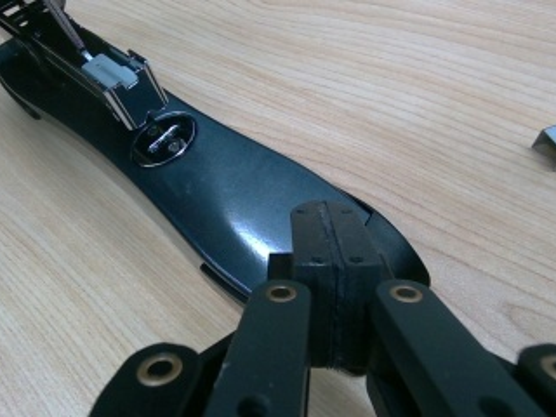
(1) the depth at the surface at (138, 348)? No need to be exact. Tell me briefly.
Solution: About 124 mm from the camera.
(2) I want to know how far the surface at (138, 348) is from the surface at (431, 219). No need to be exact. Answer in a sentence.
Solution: My estimate is 108 mm.
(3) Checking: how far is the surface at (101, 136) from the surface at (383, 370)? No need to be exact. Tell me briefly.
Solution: Looks like 140 mm.
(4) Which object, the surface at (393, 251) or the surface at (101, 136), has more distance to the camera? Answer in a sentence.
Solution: The surface at (101, 136) is further.
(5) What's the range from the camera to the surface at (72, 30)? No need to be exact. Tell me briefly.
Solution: Roughly 141 mm.
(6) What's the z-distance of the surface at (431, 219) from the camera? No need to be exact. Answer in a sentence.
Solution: It's roughly 130 mm from the lens.
